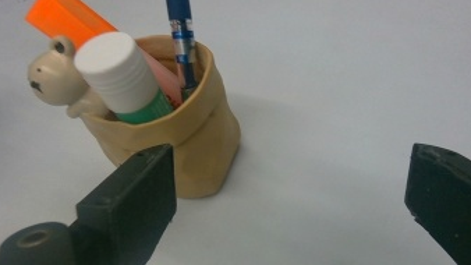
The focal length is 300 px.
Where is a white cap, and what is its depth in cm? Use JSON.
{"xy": [117, 69], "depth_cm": 11.9}
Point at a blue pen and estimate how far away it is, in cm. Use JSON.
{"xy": [180, 24], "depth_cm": 15.3}
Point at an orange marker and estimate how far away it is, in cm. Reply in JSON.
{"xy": [71, 17], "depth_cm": 14.4}
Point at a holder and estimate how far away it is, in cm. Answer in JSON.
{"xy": [184, 142], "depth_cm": 15.0}
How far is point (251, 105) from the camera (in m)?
0.237
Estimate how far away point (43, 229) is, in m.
0.060
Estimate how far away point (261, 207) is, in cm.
18.5
